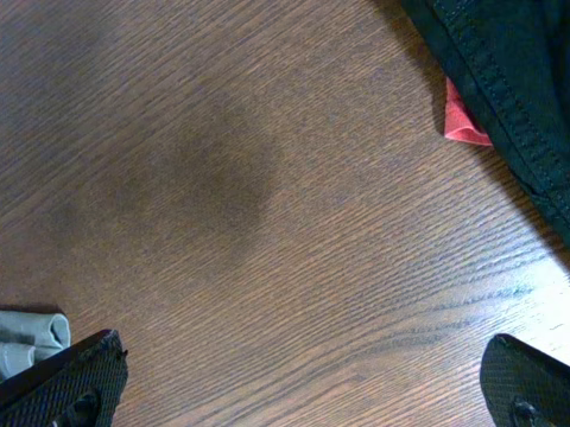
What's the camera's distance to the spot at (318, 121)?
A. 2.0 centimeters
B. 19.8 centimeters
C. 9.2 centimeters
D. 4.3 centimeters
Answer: B. 19.8 centimeters
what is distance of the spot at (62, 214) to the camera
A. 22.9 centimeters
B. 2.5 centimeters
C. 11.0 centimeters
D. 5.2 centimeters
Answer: A. 22.9 centimeters
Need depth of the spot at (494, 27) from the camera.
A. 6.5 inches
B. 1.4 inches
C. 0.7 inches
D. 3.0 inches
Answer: A. 6.5 inches
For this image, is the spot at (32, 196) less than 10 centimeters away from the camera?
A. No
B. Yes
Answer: A. No
